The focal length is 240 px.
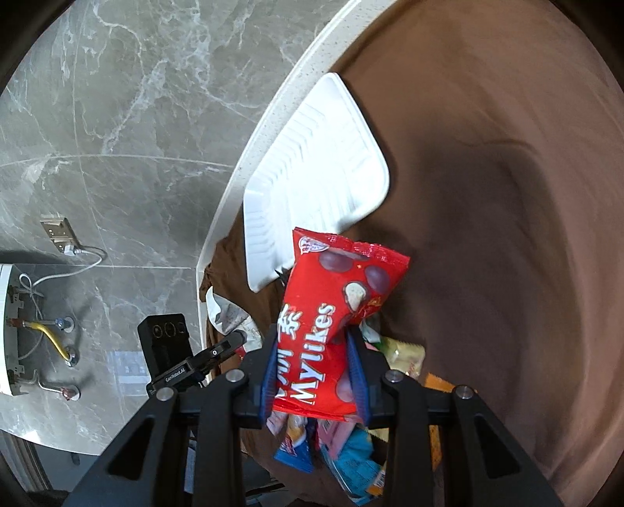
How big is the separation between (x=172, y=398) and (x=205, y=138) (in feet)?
1.166

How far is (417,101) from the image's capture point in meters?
0.153

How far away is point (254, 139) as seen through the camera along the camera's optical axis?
0.315 m

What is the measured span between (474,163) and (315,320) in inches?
5.81

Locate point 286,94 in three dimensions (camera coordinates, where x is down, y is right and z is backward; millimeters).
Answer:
(-227, -33, -246)

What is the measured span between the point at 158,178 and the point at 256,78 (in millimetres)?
245

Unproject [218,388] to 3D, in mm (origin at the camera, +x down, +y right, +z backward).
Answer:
(42, -33, -71)

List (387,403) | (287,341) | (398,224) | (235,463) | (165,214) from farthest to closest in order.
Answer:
(165,214) → (398,224) → (287,341) → (387,403) → (235,463)

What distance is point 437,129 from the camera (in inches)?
5.63

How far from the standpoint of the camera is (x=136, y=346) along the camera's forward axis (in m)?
0.515

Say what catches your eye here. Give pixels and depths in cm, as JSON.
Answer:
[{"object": "desk", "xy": [507, 195], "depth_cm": 10.7}]

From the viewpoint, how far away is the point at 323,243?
0.429 feet

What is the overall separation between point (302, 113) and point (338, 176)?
116 mm

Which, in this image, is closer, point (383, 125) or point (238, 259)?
point (383, 125)

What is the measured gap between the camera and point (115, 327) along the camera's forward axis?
1.620 ft

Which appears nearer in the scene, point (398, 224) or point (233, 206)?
point (398, 224)

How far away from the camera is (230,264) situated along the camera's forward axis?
52.8cm

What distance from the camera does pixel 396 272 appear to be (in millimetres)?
124
